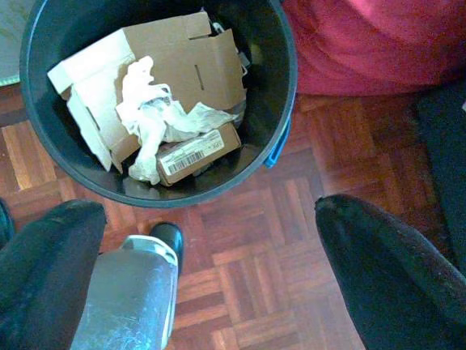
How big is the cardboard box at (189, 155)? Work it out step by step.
Physical size ≈ 12.7 cm
Opposite edges: (159, 171), (236, 133)
Size in pixels = √((236 - 159)² + (171 - 133)²) = 86 px
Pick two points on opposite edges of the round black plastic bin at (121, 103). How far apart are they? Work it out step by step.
Physical size ≈ 28.7 cm
Opposite edges: (25, 103), (292, 103)
Size in pixels = 292 - 25 = 267 px
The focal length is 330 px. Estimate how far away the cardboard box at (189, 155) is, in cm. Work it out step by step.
Distance = focal length × physical size / size in pixels = 330 × 12.7 / 86 = 48.7 cm
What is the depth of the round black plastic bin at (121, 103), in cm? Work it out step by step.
Distance = focal length × physical size / size in pixels = 330 × 28.7 / 267 = 35.5 cm
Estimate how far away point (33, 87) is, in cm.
35.5
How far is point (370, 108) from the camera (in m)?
0.646
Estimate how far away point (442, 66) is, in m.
0.522
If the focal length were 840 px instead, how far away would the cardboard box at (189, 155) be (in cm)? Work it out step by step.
Distance = focal length × physical size / size in pixels = 840 × 12.7 / 86 = 124.0 cm
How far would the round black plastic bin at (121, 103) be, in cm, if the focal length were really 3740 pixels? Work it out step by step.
Distance = focal length × physical size / size in pixels = 3740 × 28.7 / 267 = 402.0 cm
